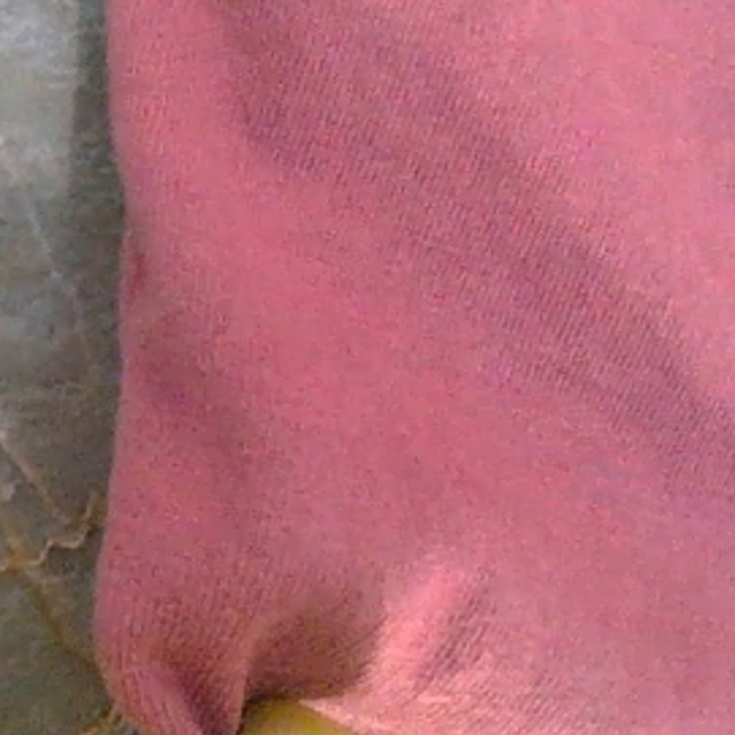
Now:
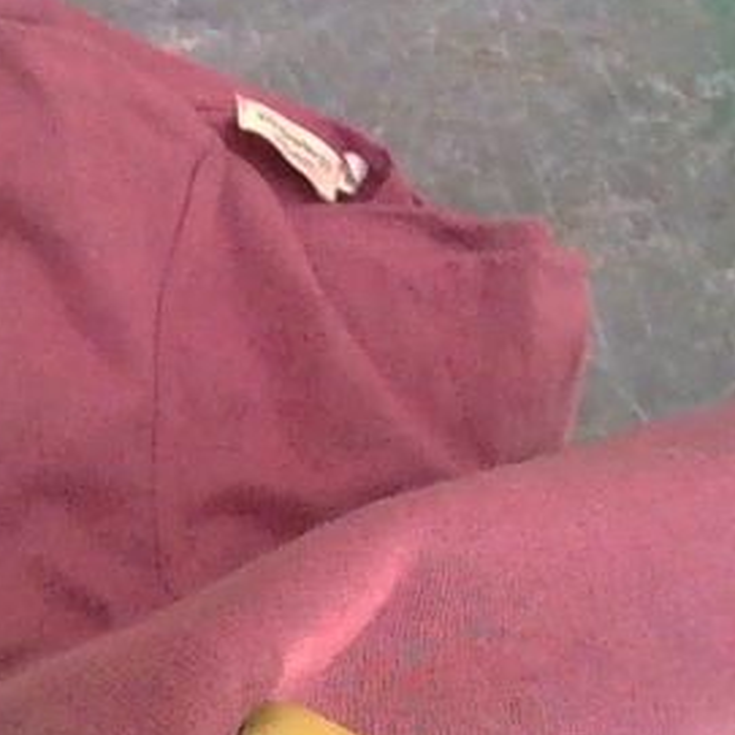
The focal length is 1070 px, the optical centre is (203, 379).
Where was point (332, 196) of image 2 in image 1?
out of view
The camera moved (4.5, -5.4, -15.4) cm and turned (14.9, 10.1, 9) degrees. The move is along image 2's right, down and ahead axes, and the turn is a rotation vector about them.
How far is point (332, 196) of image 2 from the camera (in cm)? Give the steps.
Same point in image 1: out of view, so can't triangulate
Depth ≈ 31.5 cm
